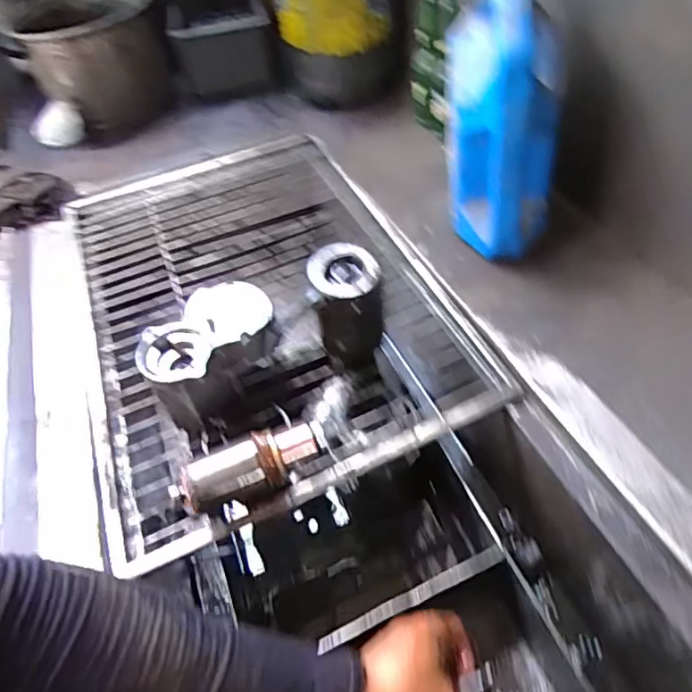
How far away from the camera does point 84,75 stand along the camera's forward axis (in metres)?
0.947

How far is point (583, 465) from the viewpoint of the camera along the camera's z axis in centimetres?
52.1

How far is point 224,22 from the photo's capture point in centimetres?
100.3

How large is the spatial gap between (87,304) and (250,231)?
240mm

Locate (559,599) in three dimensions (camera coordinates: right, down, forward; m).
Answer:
(0.242, 0.283, 0.621)

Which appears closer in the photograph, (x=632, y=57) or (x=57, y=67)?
(x=632, y=57)

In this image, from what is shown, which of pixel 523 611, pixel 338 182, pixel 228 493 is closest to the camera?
pixel 228 493

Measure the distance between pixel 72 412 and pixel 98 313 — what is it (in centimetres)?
15.0

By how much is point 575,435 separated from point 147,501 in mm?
426

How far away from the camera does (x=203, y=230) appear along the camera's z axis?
80.4cm

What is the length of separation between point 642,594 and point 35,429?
0.623 meters

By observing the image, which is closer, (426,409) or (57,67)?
(426,409)

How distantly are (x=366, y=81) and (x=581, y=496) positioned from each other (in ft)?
2.704

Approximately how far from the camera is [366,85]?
0.992 m

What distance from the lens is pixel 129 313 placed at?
2.330ft

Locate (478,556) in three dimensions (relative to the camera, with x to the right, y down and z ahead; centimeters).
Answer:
(13.1, 20.4, 53.9)

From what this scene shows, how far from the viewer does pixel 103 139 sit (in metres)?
1.019

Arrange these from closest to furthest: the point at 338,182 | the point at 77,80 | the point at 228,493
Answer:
the point at 228,493
the point at 338,182
the point at 77,80

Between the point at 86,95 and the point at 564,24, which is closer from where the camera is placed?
the point at 564,24

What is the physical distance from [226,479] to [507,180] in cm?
43.2

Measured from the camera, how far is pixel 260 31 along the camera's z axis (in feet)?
3.184

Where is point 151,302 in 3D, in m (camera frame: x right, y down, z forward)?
(-0.255, -0.061, 0.713)

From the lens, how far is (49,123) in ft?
3.230
